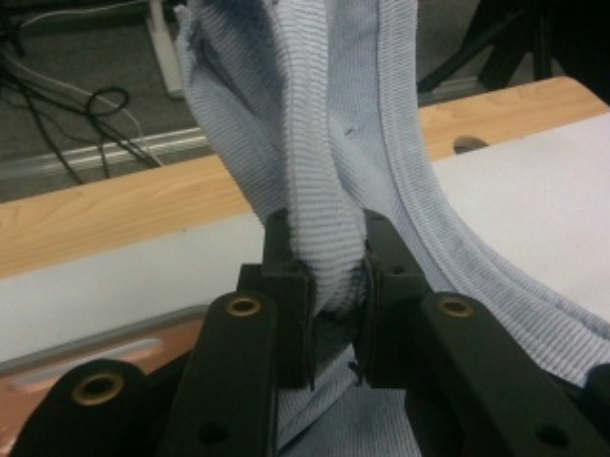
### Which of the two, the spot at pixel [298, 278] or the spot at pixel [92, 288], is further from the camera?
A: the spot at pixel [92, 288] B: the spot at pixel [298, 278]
A

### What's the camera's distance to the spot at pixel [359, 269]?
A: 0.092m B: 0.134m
A

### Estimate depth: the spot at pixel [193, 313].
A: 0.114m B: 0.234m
B

